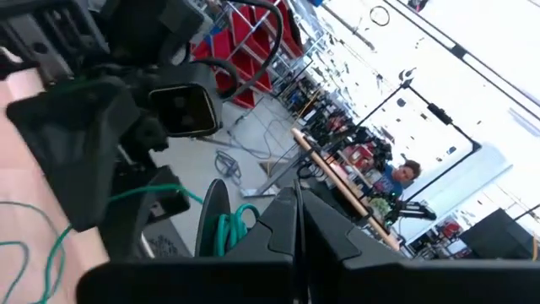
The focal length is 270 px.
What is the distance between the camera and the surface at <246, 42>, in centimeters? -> 281.0
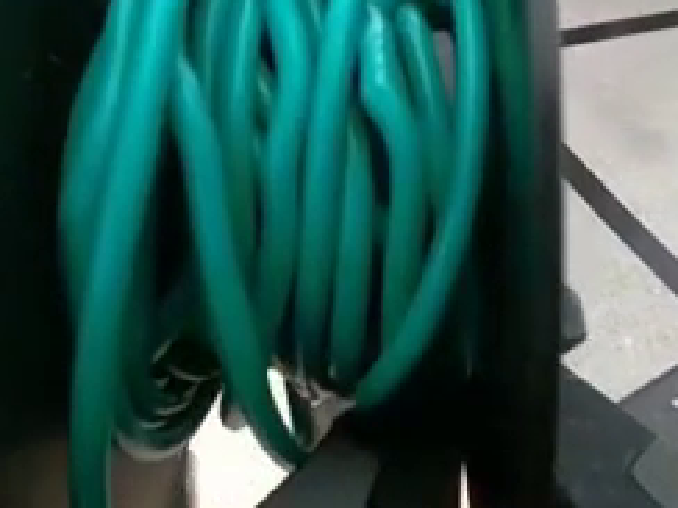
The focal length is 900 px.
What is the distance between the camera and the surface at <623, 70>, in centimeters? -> 212.3
